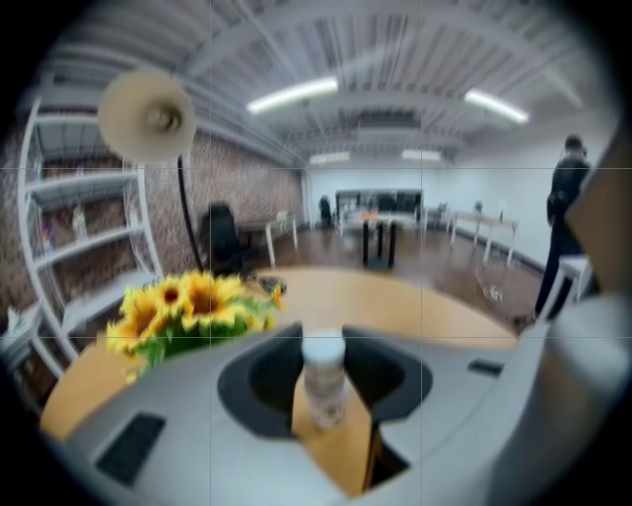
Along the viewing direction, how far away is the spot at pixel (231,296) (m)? 0.15 m
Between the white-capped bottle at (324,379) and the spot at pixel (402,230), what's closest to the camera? The white-capped bottle at (324,379)
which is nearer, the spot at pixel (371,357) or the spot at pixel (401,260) The spot at pixel (371,357)
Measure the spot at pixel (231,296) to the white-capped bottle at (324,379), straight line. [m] 0.12 m
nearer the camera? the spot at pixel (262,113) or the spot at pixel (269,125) The spot at pixel (262,113)
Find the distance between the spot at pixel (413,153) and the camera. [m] 3.65 m
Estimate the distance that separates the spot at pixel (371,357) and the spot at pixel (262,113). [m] 3.44 m
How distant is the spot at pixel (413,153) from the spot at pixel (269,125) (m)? 4.10 m
